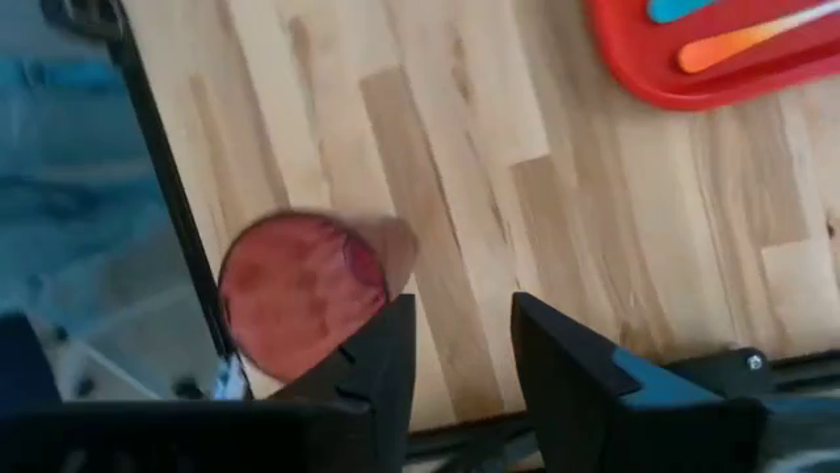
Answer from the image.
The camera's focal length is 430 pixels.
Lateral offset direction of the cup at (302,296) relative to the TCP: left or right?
left
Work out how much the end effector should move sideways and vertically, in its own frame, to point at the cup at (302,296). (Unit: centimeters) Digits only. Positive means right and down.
[-7.6, 5.0]
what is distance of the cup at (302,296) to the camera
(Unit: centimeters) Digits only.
22.0
